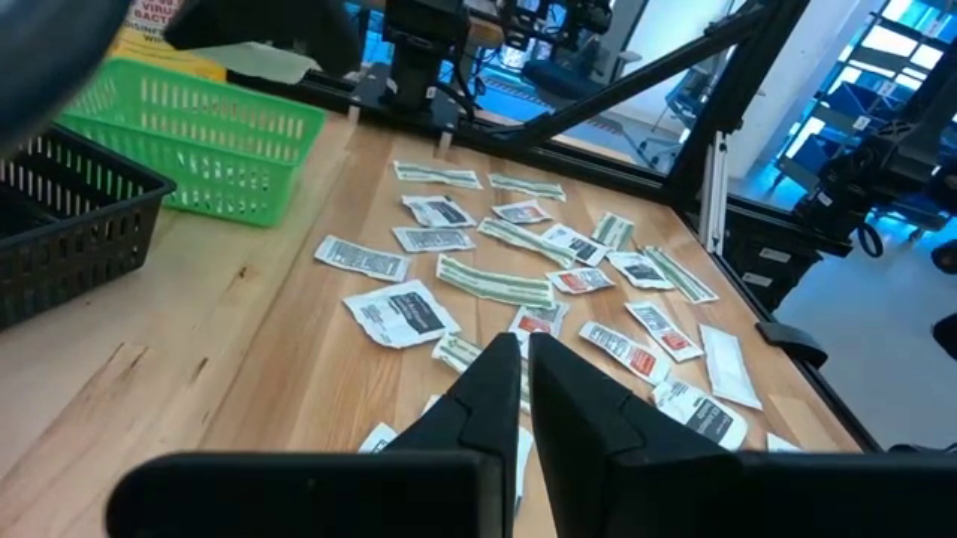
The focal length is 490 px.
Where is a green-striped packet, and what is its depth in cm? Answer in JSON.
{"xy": [503, 230], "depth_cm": 43.5}
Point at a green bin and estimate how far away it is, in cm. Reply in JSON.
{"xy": [127, 109], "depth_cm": 36.5}
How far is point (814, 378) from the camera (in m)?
0.388
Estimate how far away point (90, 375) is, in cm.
20.9
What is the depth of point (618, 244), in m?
0.487
